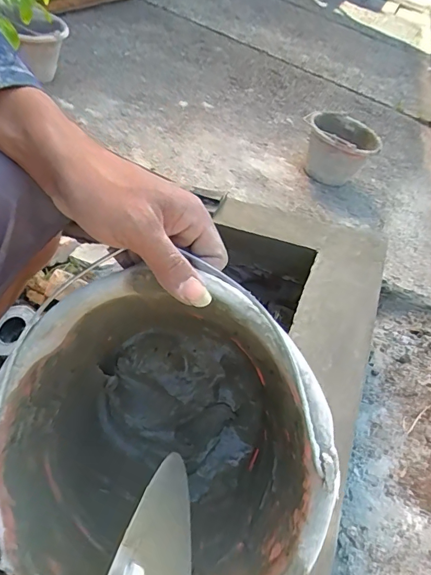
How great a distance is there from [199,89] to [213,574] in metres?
1.82

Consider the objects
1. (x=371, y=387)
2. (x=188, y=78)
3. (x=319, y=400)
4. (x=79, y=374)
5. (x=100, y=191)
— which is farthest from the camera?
(x=188, y=78)

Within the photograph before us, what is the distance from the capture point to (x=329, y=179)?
1.48m

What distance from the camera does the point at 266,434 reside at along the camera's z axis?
0.38 m

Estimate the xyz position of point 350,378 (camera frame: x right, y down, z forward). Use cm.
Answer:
(20.8, 14.1, 64.3)

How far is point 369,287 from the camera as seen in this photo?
79.3 cm

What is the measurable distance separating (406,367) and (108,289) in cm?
95.9

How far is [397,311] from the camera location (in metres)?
1.19

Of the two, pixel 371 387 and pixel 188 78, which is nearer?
pixel 371 387

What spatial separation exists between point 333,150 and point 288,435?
4.025 feet

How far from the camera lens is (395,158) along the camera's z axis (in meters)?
1.80

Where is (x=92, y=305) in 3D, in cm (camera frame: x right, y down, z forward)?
(-8.2, 1.2, 27.3)

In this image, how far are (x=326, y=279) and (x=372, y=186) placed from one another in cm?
90.1

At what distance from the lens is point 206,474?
1.289 ft

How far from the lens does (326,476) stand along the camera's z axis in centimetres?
25.3

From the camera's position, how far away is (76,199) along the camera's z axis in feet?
0.79

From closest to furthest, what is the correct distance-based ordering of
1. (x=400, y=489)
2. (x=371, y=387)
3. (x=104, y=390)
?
(x=104, y=390), (x=400, y=489), (x=371, y=387)

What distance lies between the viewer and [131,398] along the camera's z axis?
0.41 m

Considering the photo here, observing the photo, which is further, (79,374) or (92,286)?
(79,374)

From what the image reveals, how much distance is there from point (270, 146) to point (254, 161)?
0.15 m

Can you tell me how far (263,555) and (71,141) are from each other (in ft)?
1.02

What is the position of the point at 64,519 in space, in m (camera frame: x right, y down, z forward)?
(-0.118, 0.182, 0.316)

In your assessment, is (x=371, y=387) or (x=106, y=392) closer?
(x=106, y=392)
